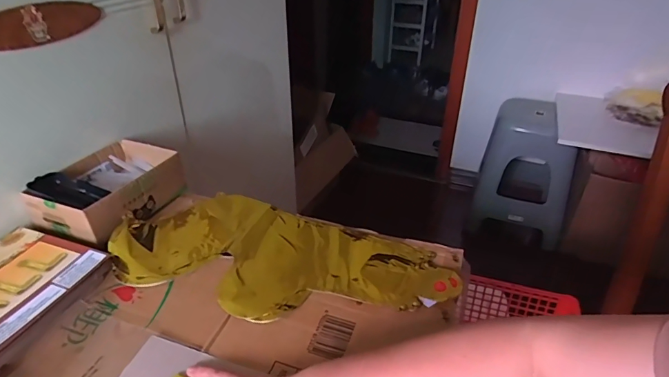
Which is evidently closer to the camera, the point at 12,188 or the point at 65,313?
the point at 65,313

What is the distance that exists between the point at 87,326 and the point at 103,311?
0.93 inches

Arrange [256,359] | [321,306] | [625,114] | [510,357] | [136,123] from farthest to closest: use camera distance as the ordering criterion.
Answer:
[625,114], [136,123], [321,306], [256,359], [510,357]

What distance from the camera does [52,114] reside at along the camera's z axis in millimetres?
657

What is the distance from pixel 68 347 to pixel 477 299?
79.7cm

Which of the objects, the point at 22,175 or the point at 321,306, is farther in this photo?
the point at 22,175

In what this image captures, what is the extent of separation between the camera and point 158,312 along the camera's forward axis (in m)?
0.502

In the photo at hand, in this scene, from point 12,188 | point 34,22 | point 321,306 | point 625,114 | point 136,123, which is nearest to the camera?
point 321,306

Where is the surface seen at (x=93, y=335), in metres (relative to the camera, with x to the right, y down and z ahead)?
(-0.270, 0.164, 0.476)

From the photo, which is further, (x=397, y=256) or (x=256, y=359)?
(x=397, y=256)

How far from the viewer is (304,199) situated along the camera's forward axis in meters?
2.112

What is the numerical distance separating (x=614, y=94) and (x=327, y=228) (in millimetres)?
2374

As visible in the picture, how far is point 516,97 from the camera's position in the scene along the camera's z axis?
228.1cm

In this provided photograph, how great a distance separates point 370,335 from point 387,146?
2.531 m

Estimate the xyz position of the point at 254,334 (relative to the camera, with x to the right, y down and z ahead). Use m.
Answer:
(-0.090, 0.164, 0.478)

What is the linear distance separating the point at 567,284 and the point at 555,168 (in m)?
0.663

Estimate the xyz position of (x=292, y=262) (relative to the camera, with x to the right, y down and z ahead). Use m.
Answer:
(-0.057, 0.098, 0.569)

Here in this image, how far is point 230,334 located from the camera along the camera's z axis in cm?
47.8

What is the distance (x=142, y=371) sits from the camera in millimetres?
433

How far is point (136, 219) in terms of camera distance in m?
0.628

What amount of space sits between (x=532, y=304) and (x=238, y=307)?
2.294 ft

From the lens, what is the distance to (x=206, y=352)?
0.459 meters

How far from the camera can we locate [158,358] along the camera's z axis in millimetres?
445
